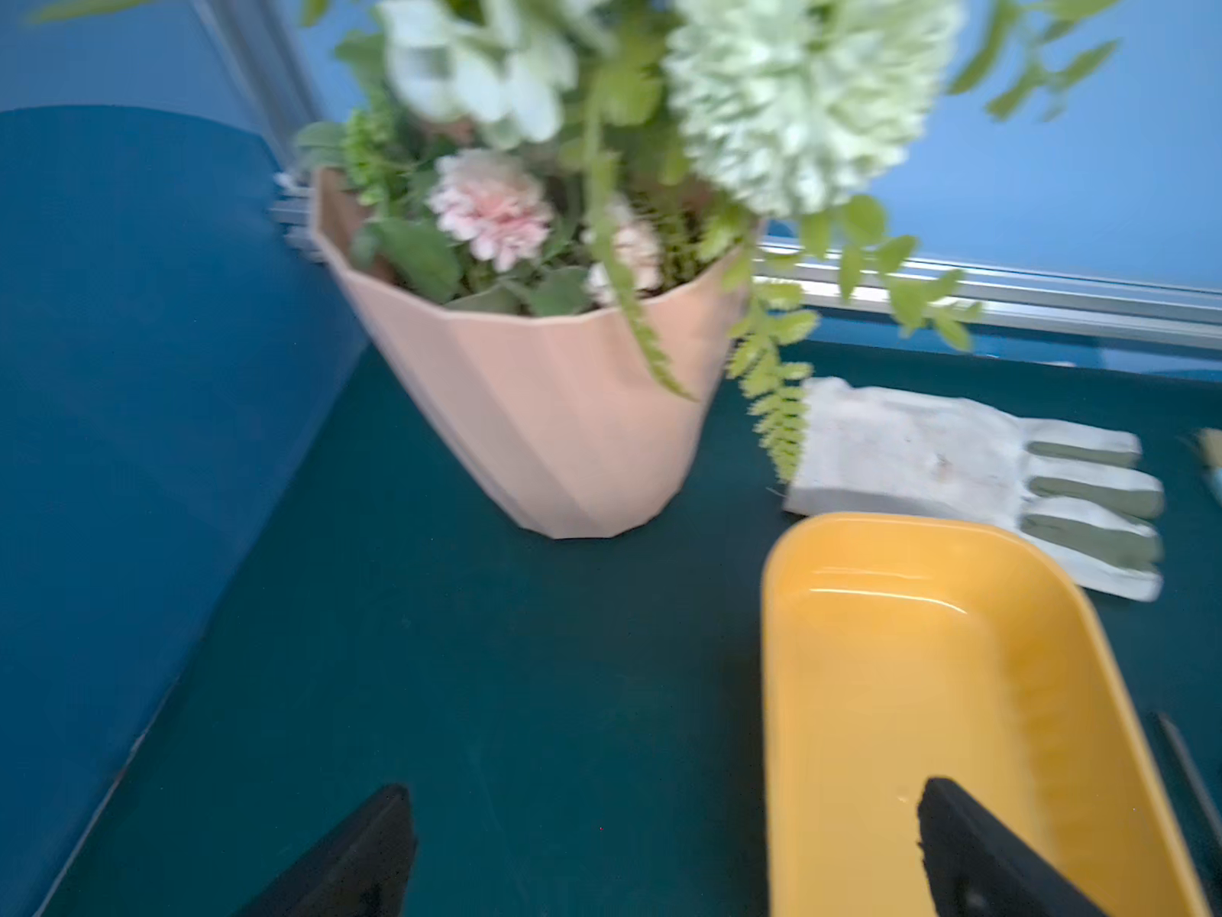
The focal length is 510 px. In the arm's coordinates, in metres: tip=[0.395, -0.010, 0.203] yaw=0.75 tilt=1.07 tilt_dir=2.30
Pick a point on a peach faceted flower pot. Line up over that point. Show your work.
Peach faceted flower pot: at (563, 413)
Where the gripper would land: (656, 819)
Gap right in the picture ~ -0.042 m
Gap up in the picture ~ 0.128 m
Picture right, in the arm's axes = (cos(yaw), sin(yaw)) = (cos(0.75), sin(0.75)) = (0.732, 0.682)
Picture up, in the arm's axes = (-sin(yaw), cos(yaw)) = (-0.682, 0.732)
Move = gap right * picture right + gap up * picture up = -0.042 * (0.732, 0.682) + 0.128 * (-0.682, 0.732) = (-0.118, 0.065) m
Goal = tip + move = (0.395, -0.010) + (-0.118, 0.065) = (0.277, 0.055) m
Length of the move = sqrt((-0.118)**2 + 0.065**2) = 0.135 m
Lined up to begin with (within 0.02 m)? 0.135 >= 0.02, so no
